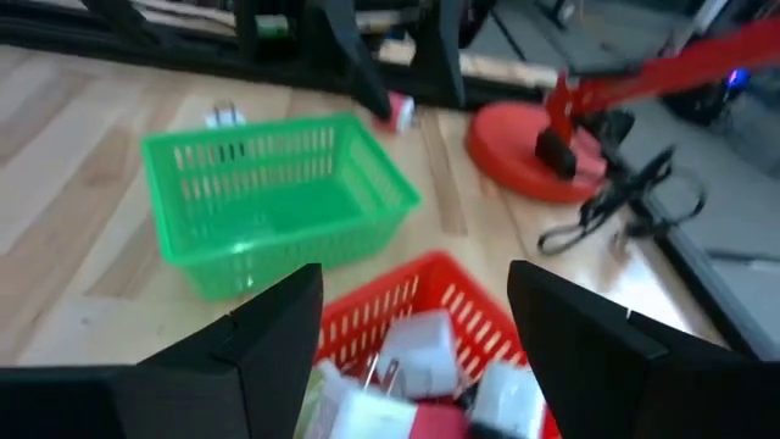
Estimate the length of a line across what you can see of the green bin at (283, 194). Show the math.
True size ≈ 15.1 cm
Edge pixels: (156, 222), (403, 179)
Size in pixels = sqrt((403 - 156)^2 + (222 - 179)^2) = 251 px
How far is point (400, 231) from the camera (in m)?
0.316
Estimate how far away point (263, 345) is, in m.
0.067
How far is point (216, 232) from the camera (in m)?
0.277
